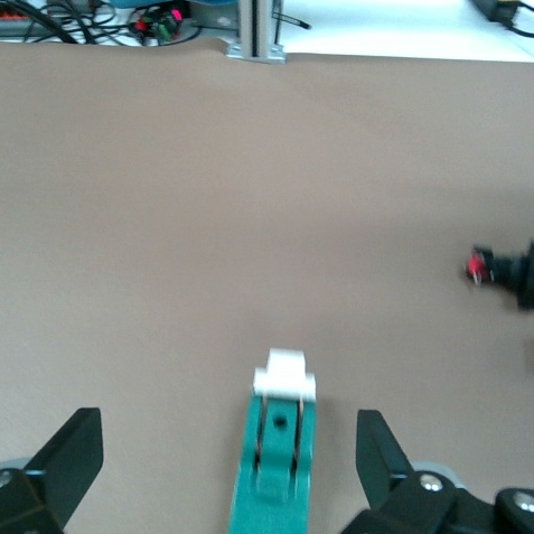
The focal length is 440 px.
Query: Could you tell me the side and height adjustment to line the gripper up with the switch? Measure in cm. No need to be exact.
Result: 2 centimeters to the right; 6 centimeters down
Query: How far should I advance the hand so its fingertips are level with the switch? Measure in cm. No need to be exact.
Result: approx. 7 centimeters
